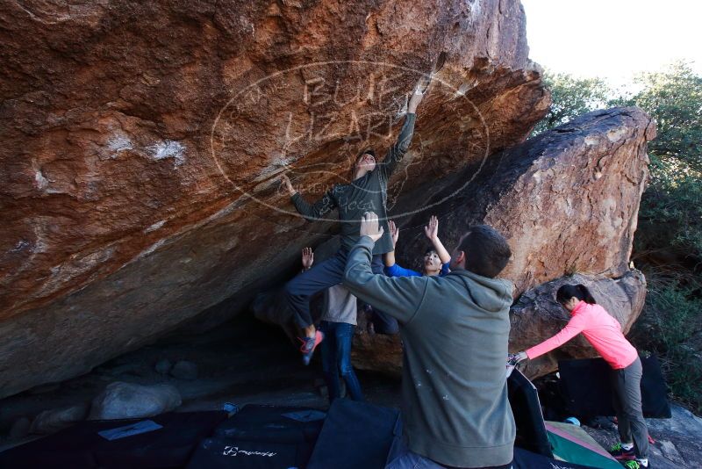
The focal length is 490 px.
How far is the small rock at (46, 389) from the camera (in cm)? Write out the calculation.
Edge pixels: (29, 392), (60, 383)
Actual size ≈ 29.5 cm
Size in the image = √((60 - 29)² + (392 - 383)²) = 32 px
Depth = focal length × actual size / size in the image = 490 × 29.5 / 32 = 451.7 cm
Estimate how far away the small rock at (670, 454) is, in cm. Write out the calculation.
Edge pixels: (660, 440), (678, 468)
Actual size ≈ 25.8 cm
Size in the image = √((678 - 660)² + (468 - 440)²) = 33 px
Depth = focal length × actual size / size in the image = 490 × 25.8 / 33 = 383.1 cm
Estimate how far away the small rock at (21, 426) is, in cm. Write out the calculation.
Edge pixels: (9, 429), (29, 429)
Actual size ≈ 15.8 cm
Size in the image = 29 - 9 = 20 px
Depth = focal length × actual size / size in the image = 490 × 15.8 / 20 = 387.1 cm
